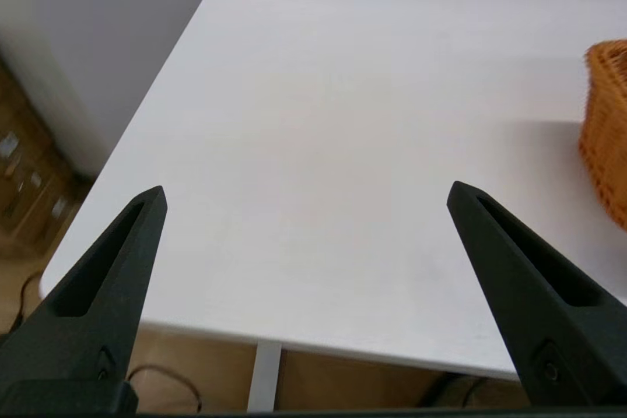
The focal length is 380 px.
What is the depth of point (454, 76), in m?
0.471
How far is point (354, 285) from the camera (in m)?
0.308
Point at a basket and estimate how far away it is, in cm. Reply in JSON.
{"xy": [620, 132], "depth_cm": 30.4}
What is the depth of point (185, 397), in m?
0.868
